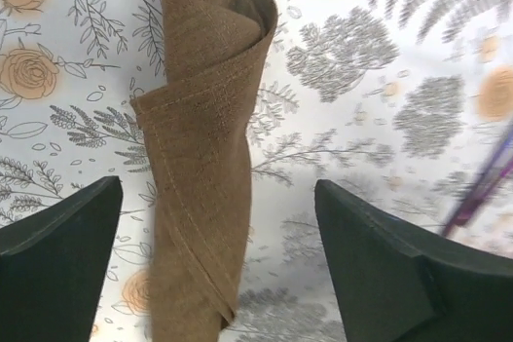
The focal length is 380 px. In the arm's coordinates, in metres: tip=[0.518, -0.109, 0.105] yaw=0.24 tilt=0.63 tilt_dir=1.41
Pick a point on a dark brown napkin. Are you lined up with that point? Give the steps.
Dark brown napkin: pixel (220, 13)
Where the gripper would land if lowered vertically: (193, 152)
Error right in the picture ≈ 0.011 m
Error up in the picture ≈ 0.065 m
Picture right, in the arm's axes = (cos(yaw), sin(yaw)) = (cos(0.24), sin(0.24)) = (0.971, 0.238)
Picture up, in the arm's axes = (-sin(yaw), cos(yaw)) = (-0.238, 0.971)
Move = error right · picture right + error up · picture up = 0.011 · (0.971, 0.238) + 0.065 · (-0.238, 0.971) = (-0.005, 0.066) m
Goal = tip + move = (0.518, -0.109) + (-0.005, 0.066) = (0.513, -0.043) m
Distance to move = √((-0.005)² + 0.066²) = 0.066 m
Lined up (within 0.02 m)? 0.066 ≥ 0.02, so no
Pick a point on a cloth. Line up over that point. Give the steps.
Cloth: pixel (401, 64)
Where the gripper would land if lowered vertically: (193, 152)
Error right in the picture ≈ 0.149 m
Error up in the picture ≈ 0.036 m
Picture right, in the arm's axes = (cos(yaw), sin(yaw)) = (cos(0.24), sin(0.24)) = (0.971, 0.238)
Picture up, in the arm's axes = (-sin(yaw), cos(yaw)) = (-0.238, 0.971)
Move = error right · picture right + error up · picture up = 0.149 · (0.971, 0.238) + 0.036 · (-0.238, 0.971) = (0.136, 0.070) m
Goal = tip + move = (0.518, -0.109) + (0.136, 0.070) = (0.654, -0.039) m
Distance to move = √(0.136² + 0.070²) = 0.153 m
Already lined up (within 0.02 m)? 0.153 ≥ 0.02, so no
